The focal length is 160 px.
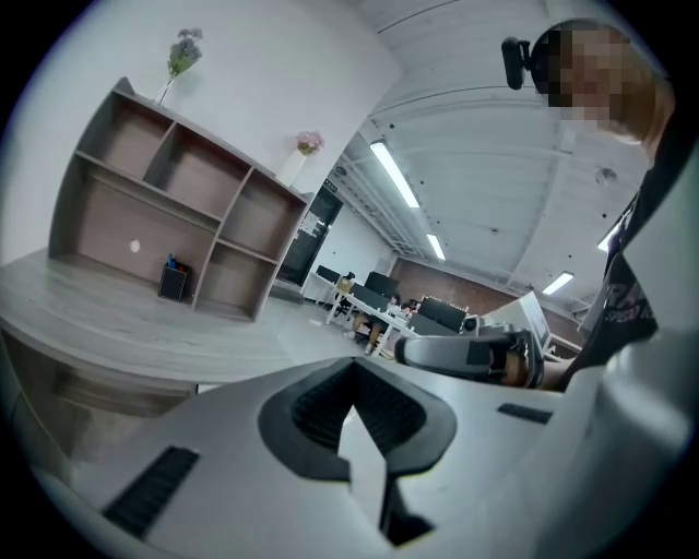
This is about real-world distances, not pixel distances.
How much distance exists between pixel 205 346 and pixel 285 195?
400mm

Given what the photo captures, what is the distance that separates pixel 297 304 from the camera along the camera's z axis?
2.365 meters

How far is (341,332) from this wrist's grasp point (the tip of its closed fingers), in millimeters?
2022

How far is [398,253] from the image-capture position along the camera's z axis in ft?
12.279

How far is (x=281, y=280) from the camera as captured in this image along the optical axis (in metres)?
2.380

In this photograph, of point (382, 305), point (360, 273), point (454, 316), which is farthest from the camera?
point (360, 273)

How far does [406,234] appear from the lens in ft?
8.988

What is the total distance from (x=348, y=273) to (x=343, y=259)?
10.86 inches

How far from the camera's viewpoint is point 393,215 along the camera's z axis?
226.2 cm

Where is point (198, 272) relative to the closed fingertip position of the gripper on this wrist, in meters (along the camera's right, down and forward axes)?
(-0.387, -0.072, 0.218)

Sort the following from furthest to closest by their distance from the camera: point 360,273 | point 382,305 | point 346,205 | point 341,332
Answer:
point 360,273 → point 346,205 → point 341,332 → point 382,305

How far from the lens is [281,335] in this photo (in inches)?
52.04

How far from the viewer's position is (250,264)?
429 millimetres

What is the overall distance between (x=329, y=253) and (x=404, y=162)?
1.783 meters

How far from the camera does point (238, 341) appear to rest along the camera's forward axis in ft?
0.997

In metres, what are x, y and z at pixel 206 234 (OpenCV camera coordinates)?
(-0.346, -0.111, 0.319)

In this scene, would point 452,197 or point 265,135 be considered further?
point 452,197

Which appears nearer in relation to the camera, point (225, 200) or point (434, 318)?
point (225, 200)

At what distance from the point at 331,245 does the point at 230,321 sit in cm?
244.2

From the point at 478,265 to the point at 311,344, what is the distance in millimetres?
2899

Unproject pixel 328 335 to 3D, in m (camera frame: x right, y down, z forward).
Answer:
(-0.241, 0.626, 1.776)

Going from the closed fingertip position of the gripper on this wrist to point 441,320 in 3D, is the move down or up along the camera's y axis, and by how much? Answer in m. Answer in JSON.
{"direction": "down", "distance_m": 0.287}

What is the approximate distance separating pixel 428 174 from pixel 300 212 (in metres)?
1.474

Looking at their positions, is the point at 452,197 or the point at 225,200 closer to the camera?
the point at 225,200

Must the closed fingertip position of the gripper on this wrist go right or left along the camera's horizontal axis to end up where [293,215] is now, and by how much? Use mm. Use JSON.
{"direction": "left", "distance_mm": 172}

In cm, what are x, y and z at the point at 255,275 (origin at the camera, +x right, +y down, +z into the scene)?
(-27.8, -1.2, 44.7)

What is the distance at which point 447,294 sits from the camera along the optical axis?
116.00 inches
